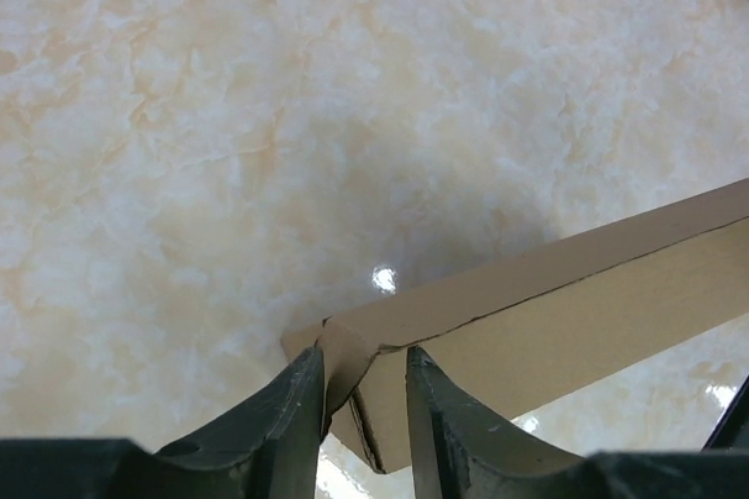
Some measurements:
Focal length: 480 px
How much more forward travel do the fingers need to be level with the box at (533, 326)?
0.034 metres

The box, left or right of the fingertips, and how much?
right 0.068 metres

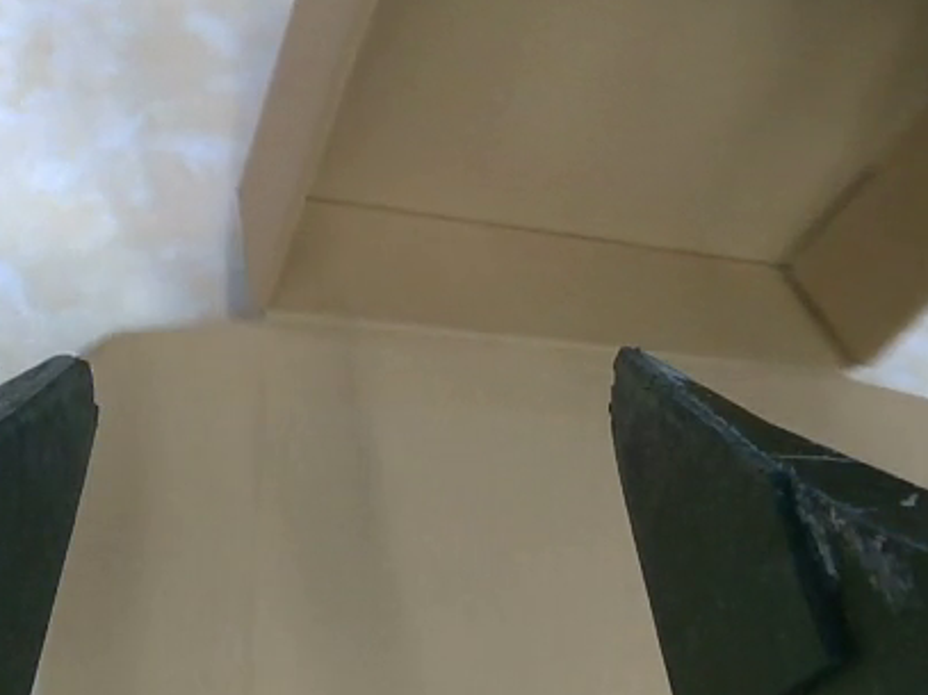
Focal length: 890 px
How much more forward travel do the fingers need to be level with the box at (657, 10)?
0.174 metres

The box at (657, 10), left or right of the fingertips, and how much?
right 0.102 metres

